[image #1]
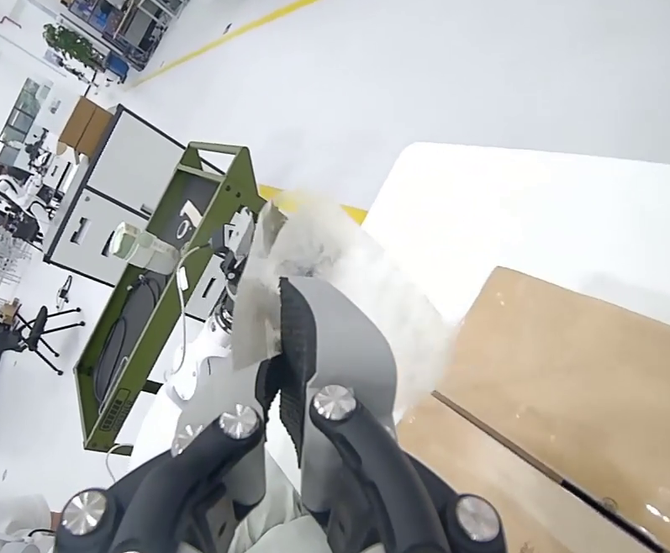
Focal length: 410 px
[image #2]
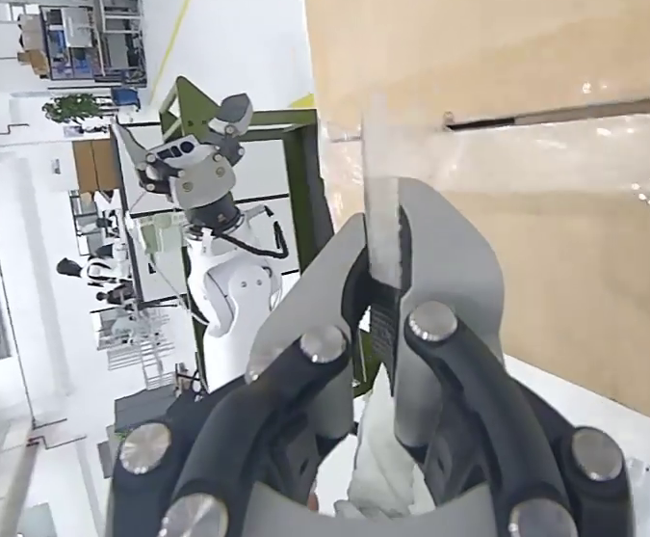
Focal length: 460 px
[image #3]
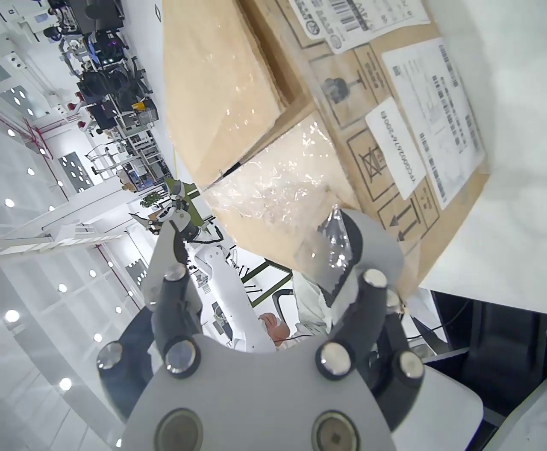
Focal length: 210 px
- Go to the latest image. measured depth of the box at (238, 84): 0.11 meters
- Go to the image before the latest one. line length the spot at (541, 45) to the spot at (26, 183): 7.31 meters
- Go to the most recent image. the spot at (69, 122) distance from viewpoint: 5.11 meters
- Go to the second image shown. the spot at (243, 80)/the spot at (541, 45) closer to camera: The spot at (541, 45)
